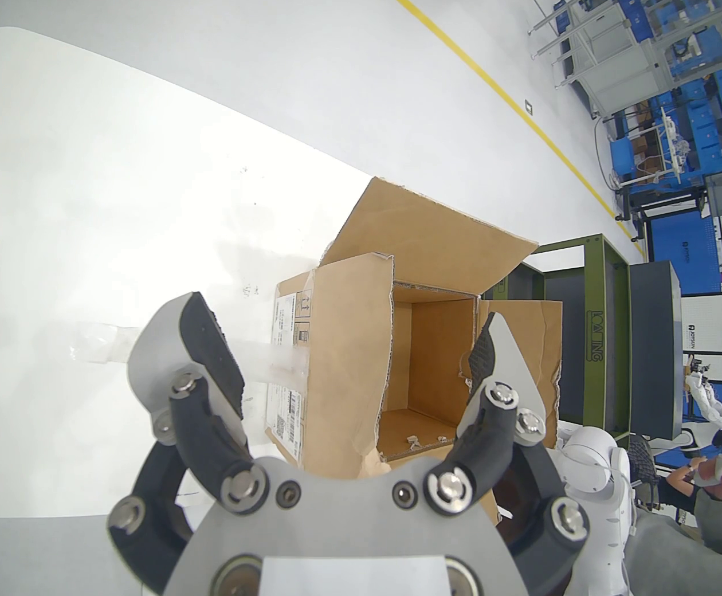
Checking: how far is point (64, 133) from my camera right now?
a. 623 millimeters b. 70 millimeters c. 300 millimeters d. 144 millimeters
c. 300 millimeters
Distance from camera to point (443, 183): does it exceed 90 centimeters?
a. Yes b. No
a. Yes
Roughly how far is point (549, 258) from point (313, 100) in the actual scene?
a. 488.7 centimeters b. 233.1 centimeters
b. 233.1 centimeters
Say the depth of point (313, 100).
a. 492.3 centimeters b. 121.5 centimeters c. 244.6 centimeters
b. 121.5 centimeters
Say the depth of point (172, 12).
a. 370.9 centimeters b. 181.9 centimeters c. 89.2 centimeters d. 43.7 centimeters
c. 89.2 centimeters
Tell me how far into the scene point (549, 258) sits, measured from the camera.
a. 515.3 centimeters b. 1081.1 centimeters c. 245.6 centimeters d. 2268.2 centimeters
c. 245.6 centimeters
